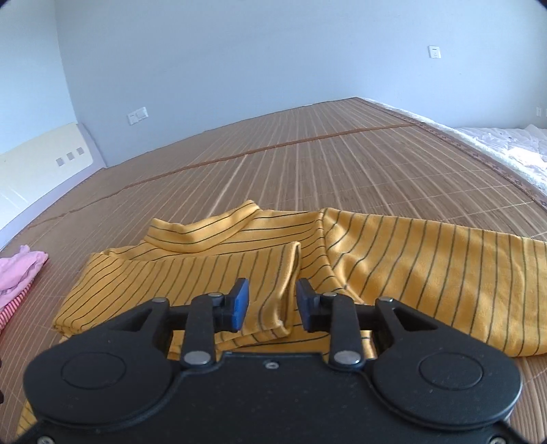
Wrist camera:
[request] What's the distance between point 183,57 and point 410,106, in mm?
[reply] 1494 millimetres
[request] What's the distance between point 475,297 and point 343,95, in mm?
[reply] 1533 millimetres
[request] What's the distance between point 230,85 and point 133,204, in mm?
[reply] 1171 millimetres
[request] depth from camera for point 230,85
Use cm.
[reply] 139.8 centimetres
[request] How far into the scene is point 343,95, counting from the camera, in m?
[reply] 1.371 metres
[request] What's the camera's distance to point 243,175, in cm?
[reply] 50.2 centimetres
